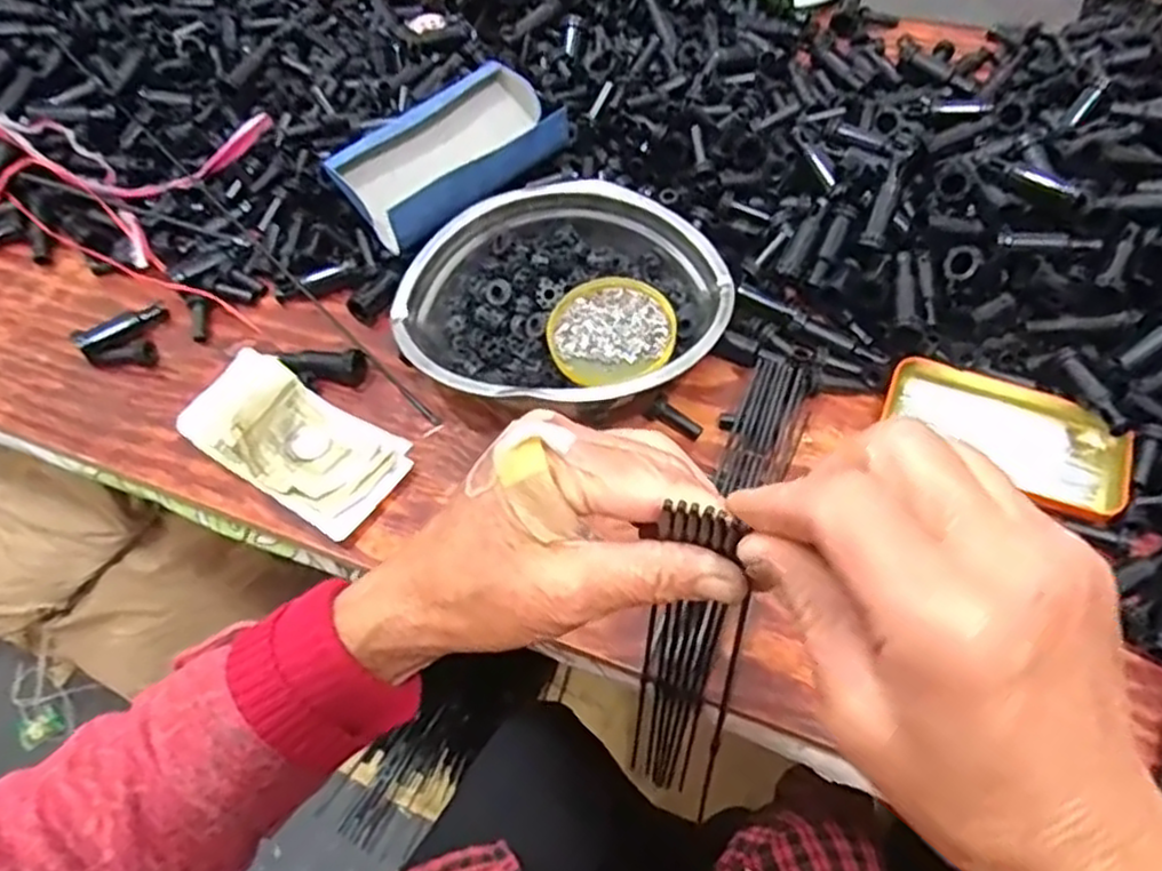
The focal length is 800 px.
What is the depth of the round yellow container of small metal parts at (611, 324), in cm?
54.3
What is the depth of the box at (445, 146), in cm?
60.4
